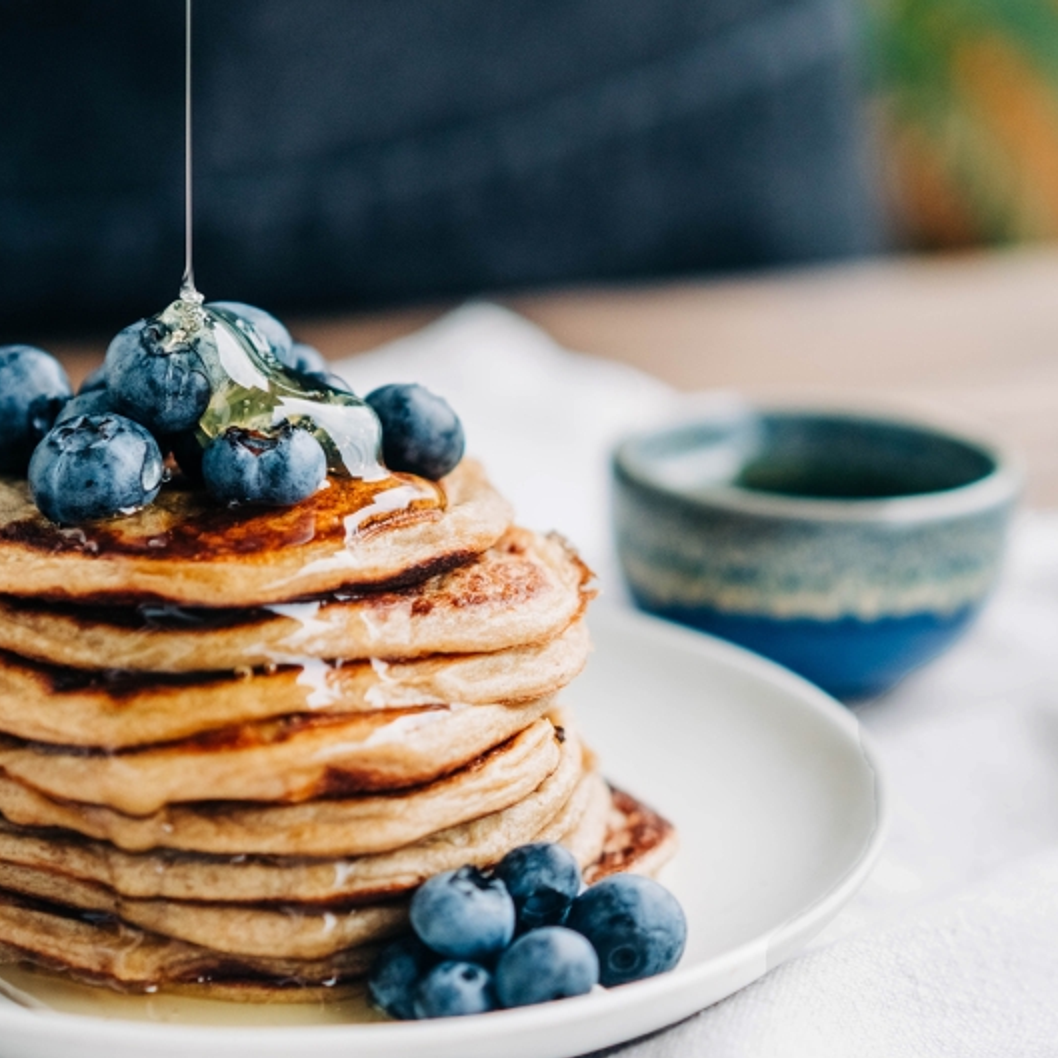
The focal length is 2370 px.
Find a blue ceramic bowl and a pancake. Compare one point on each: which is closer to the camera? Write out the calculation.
Blue ceramic bowl: pixel (815, 537), depth ≈ 40.7 cm
Pancake: pixel (189, 697), depth ≈ 29.1 cm
Comparison: 29.1 < 40.7
Closer to the camera: pancake
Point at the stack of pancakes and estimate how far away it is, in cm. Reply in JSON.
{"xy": [205, 723], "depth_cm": 29.1}
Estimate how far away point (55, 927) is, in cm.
30.1
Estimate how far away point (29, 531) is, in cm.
30.3
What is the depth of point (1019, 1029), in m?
0.313
